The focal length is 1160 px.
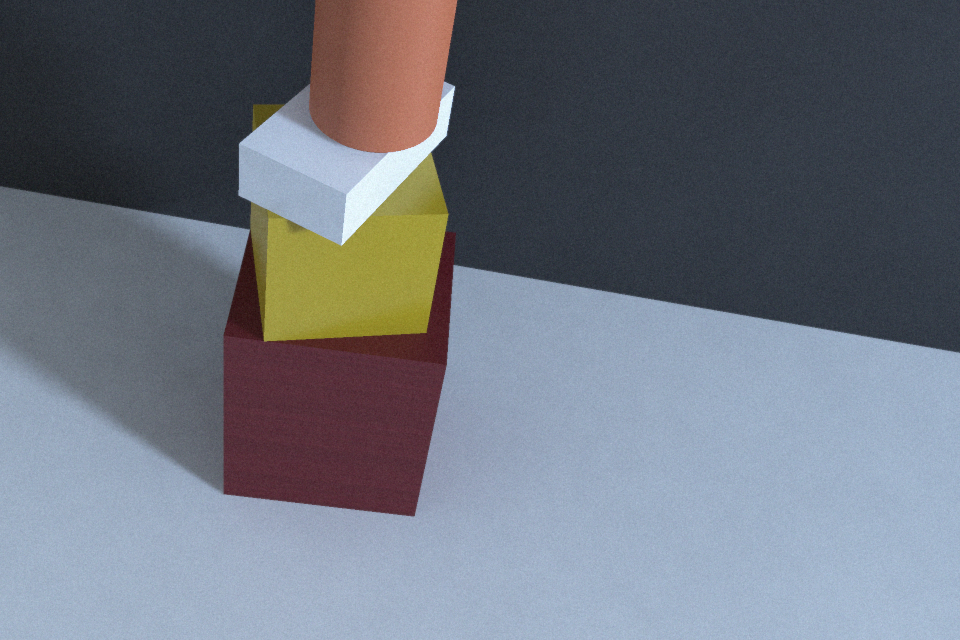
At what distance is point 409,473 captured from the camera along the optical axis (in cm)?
40.1

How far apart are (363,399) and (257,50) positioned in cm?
15.2

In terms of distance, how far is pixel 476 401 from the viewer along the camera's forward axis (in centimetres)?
46.1

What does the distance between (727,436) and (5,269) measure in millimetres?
300

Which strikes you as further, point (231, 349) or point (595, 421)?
point (595, 421)

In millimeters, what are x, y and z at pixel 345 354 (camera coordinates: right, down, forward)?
(-41, 11, 357)

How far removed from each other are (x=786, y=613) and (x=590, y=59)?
8.44 inches

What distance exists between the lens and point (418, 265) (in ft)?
1.125

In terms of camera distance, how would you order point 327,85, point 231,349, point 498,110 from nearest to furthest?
point 327,85 → point 231,349 → point 498,110

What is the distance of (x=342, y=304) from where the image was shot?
348mm

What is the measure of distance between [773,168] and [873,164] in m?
0.038

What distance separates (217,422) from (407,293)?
12.2 cm

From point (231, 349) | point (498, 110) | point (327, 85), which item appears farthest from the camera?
point (498, 110)

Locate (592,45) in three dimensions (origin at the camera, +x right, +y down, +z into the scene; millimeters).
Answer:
(41, -101, 426)

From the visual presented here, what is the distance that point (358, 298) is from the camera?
348 mm

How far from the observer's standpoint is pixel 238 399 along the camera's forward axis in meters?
0.374

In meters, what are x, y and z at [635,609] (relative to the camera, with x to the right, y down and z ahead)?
(0.055, 0.102, 0.408)

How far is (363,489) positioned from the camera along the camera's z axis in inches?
16.08

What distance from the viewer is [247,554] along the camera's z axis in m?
0.399

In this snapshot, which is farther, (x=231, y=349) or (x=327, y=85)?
(x=231, y=349)

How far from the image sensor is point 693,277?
506mm

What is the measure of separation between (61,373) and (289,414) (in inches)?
4.46

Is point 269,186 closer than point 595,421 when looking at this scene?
Yes
